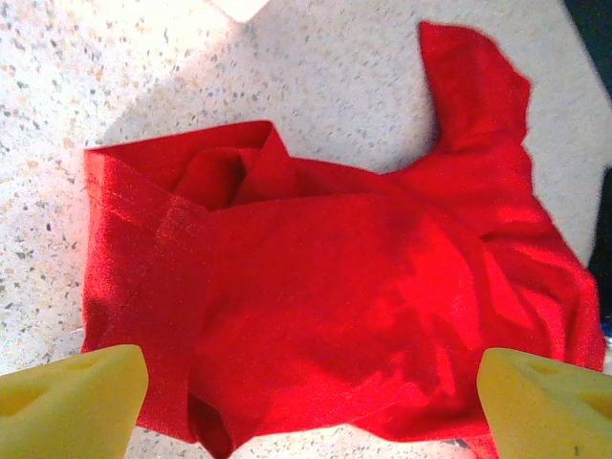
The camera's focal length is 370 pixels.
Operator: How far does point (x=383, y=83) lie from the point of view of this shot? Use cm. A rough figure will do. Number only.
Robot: 28
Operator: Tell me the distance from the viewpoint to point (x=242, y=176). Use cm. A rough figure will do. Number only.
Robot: 20
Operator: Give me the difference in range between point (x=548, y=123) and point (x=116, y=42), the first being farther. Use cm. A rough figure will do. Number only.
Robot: 24
